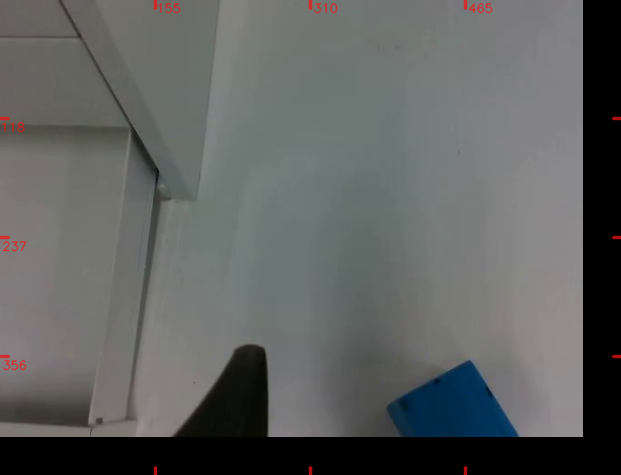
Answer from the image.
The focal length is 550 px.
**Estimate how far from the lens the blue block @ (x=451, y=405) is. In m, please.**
0.310 m, roughly.

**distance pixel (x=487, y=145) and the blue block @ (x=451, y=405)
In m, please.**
About 0.208 m.

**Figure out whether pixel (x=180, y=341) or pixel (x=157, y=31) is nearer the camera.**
That would be pixel (x=157, y=31).

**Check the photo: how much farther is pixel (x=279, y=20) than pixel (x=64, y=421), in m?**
Approximately 0.121 m.

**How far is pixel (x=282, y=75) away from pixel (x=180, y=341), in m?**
They're about 0.231 m apart.

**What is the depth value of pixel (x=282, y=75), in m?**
Around 0.461 m.

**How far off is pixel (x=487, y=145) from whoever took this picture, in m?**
The depth is 0.425 m.

